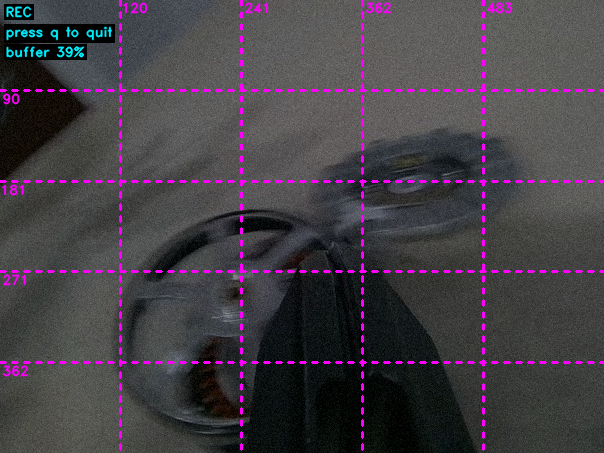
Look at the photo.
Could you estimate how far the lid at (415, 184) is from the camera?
17.4cm

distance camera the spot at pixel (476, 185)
15.4cm

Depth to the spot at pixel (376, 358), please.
6.0cm

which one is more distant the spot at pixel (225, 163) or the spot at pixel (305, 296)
the spot at pixel (225, 163)

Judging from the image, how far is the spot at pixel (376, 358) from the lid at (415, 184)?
12.9cm

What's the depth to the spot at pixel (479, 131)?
18.4cm

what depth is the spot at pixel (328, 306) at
7.0cm

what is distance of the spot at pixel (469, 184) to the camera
15.6cm

